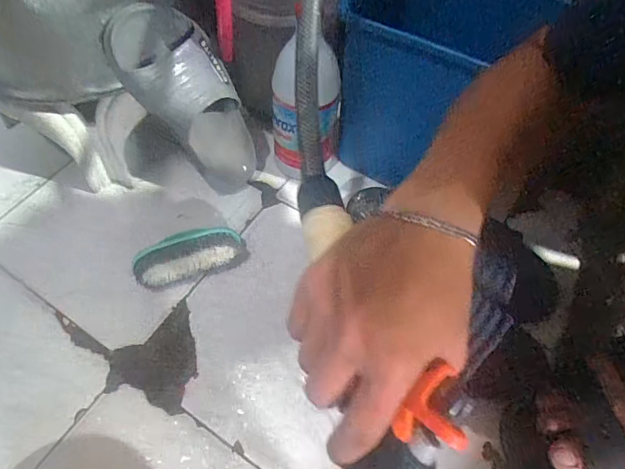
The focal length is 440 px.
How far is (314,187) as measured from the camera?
0.659m

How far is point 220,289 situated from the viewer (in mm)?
567

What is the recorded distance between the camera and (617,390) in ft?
1.487

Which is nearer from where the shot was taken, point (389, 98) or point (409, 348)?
point (409, 348)

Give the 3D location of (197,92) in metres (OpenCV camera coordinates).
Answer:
(-0.131, -0.161, 0.498)

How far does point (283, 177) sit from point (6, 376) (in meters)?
0.426

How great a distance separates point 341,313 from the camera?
0.221 metres

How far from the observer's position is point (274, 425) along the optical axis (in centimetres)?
48.6

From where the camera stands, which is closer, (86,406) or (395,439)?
(395,439)

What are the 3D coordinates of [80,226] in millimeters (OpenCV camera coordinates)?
(-318, -11, 590)

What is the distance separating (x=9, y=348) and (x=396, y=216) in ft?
1.680

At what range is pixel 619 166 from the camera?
22.37 inches

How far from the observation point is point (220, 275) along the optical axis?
57.2 centimetres

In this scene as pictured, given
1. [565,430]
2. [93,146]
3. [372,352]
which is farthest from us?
[93,146]

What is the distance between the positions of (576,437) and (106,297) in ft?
1.781

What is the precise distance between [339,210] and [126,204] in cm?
41.3

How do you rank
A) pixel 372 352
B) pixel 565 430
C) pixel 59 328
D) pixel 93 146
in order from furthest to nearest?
pixel 93 146, pixel 59 328, pixel 565 430, pixel 372 352

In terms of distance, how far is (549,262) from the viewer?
23.86 inches

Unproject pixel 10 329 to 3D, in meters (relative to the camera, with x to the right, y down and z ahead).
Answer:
(-0.370, 0.116, 0.525)

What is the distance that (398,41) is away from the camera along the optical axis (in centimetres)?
47.2

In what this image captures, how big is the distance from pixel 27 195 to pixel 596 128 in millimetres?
754

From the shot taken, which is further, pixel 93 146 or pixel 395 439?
pixel 93 146

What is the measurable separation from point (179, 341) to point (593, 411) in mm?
446
